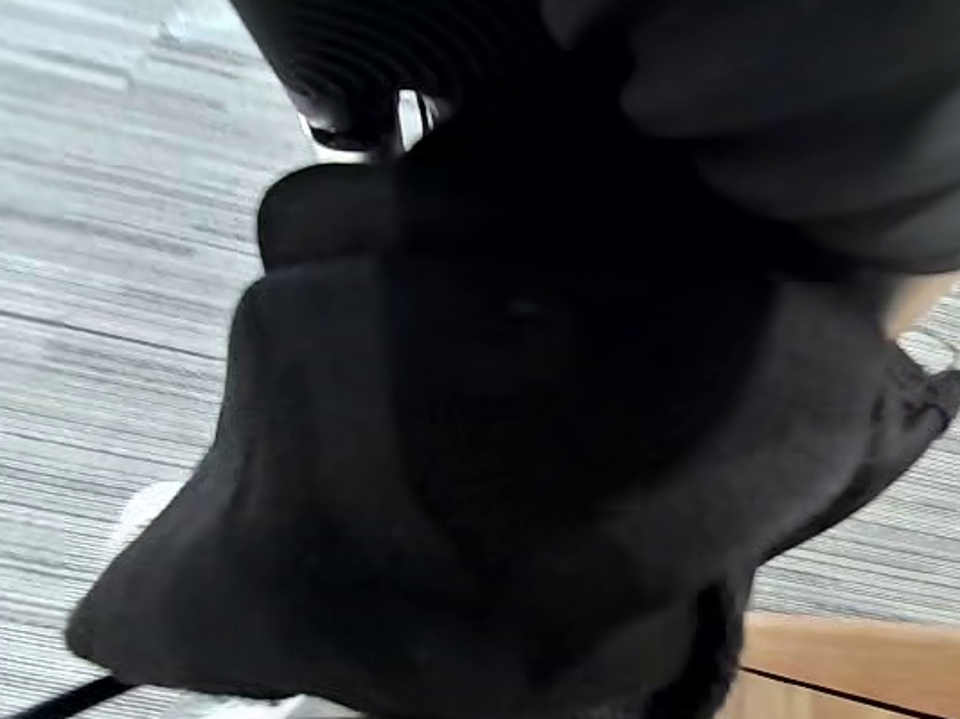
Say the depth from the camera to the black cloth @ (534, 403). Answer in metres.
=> It's roughly 0.065 m from the lens.
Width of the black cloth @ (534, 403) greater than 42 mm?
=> Yes.
